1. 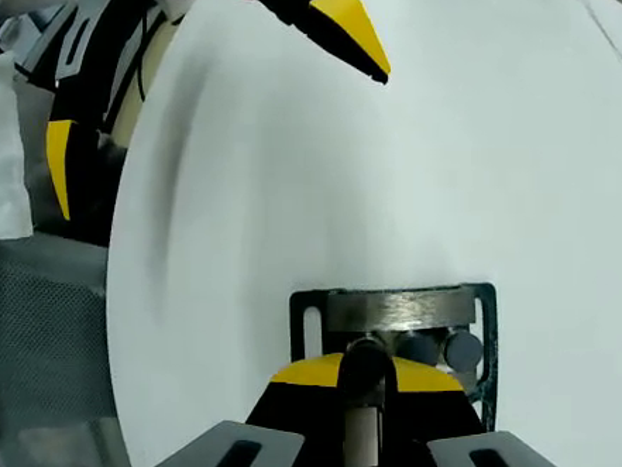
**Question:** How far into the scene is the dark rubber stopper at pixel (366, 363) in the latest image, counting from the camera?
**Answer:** It's about 10.9 centimetres away.

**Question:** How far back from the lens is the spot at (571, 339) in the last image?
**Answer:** It's roughly 15.4 centimetres from the lens.

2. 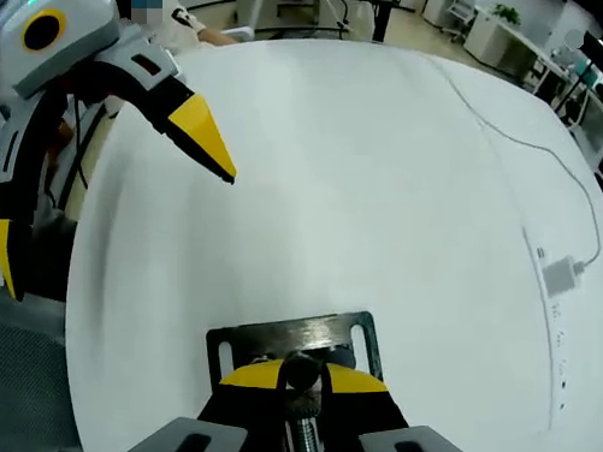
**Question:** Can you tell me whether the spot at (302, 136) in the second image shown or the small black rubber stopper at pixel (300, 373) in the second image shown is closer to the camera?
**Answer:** The closer one is the small black rubber stopper at pixel (300, 373) in the second image shown.

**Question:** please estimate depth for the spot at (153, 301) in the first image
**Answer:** Close to 21.8 centimetres.

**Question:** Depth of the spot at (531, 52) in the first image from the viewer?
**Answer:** I'd say 20.7 centimetres.

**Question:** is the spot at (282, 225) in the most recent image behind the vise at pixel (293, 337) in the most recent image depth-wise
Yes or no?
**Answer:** Yes

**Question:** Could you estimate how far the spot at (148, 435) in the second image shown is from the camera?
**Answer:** Maybe 13.8 centimetres.

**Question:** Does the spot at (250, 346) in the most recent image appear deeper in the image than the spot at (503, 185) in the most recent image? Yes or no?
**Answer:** No

